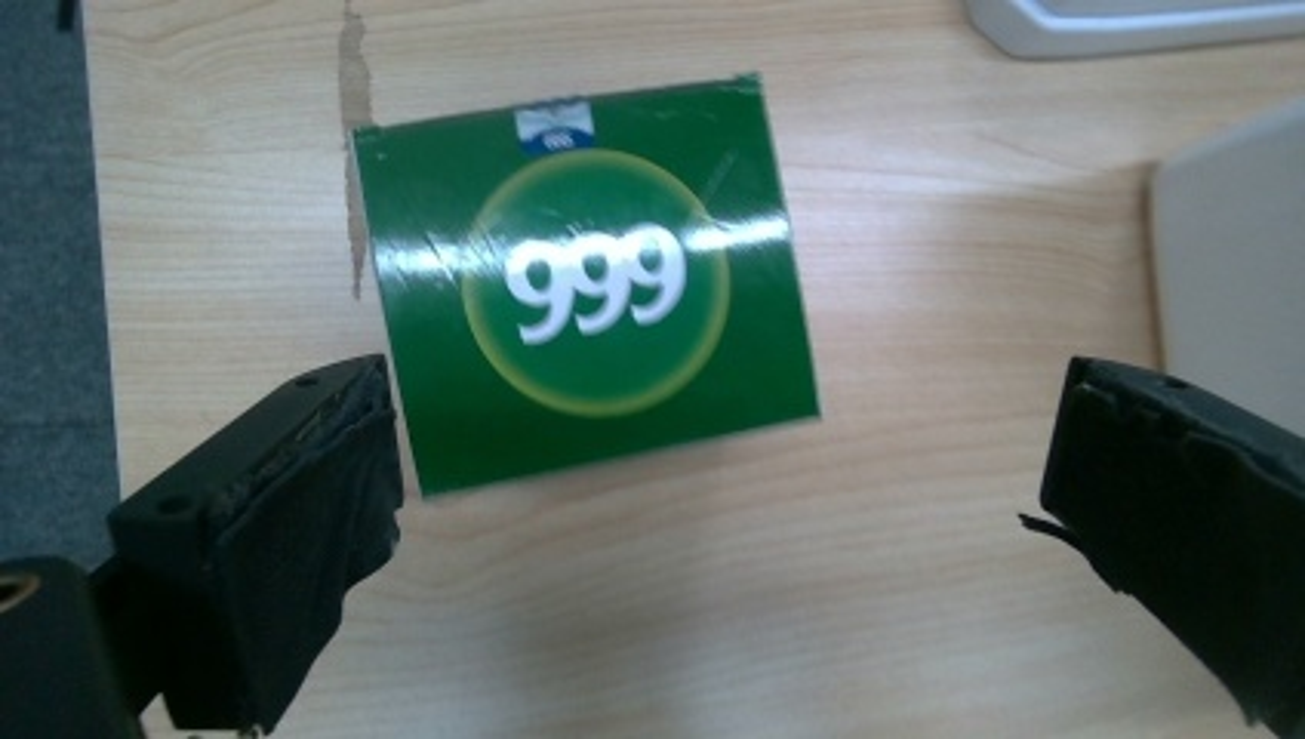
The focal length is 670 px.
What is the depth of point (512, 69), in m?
0.21
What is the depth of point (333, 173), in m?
0.20
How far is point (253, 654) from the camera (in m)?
0.06
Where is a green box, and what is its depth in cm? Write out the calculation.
Position in the image: (577, 220)
Edges: (387, 313), (790, 239)
Span in pixels = √((790 - 387)² + (313 - 239)²) = 410 px
True span ≈ 8.3 cm
Depth = focal length · true span / span in pixels = 670 · 8.3 / 410 = 13.6 cm
